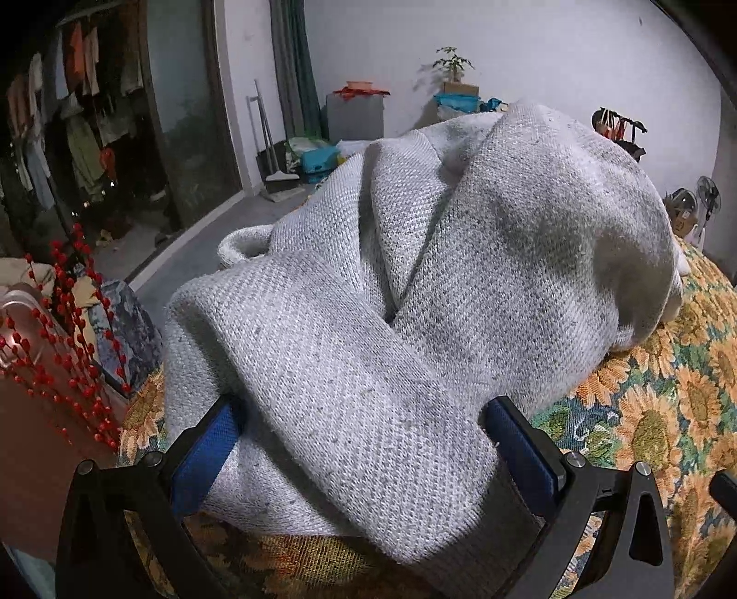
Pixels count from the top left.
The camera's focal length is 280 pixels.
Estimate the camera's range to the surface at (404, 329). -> Roughly 11.2cm.
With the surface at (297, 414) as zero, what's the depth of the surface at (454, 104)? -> Roughly 144.7cm.
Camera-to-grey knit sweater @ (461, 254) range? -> Roughly 10.9cm.
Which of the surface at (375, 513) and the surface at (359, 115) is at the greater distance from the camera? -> The surface at (359, 115).
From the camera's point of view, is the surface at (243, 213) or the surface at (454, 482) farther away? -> The surface at (243, 213).
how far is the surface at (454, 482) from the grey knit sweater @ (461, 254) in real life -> Roughly 8.6cm.
